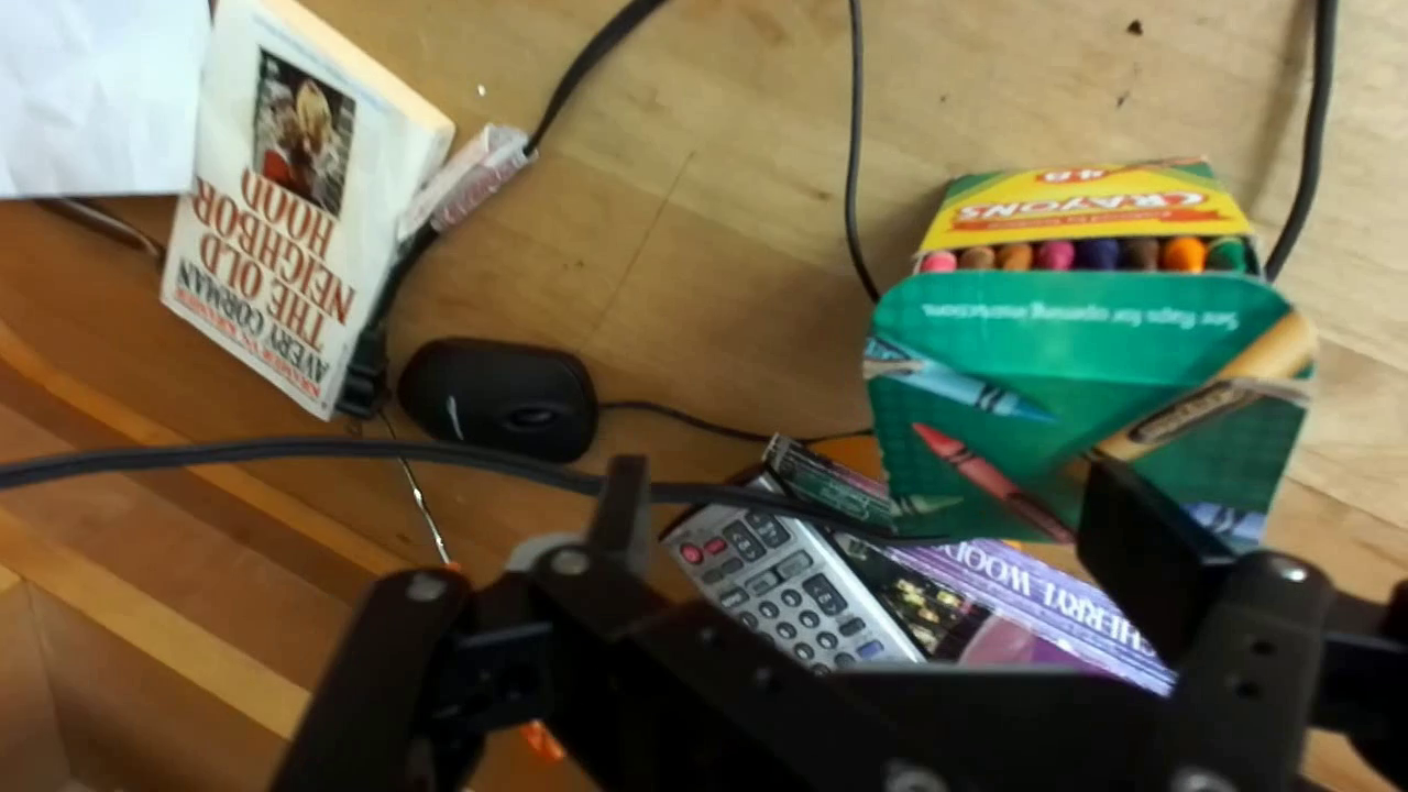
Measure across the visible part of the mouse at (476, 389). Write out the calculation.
Physical span ≈ 9.9 cm
Edges: (400, 374), (598, 415)
Span in pixels = √((598 − 400)² + (415 − 374)²) = 202 px
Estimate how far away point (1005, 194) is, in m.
0.239
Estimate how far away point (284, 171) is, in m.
0.353
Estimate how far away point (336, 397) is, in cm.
40.5
